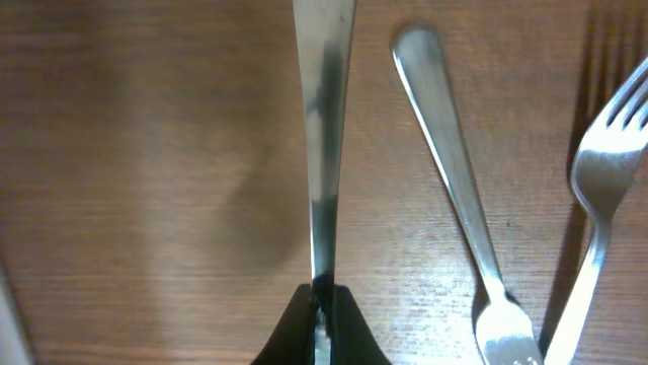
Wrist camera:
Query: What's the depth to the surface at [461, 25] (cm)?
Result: 12.9
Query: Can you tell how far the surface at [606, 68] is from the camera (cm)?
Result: 13.0
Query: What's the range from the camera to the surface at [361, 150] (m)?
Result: 0.142
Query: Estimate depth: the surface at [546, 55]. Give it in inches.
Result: 5.1
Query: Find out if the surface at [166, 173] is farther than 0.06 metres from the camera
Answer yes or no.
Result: Yes.
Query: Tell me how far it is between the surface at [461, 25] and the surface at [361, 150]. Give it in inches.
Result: 2.5
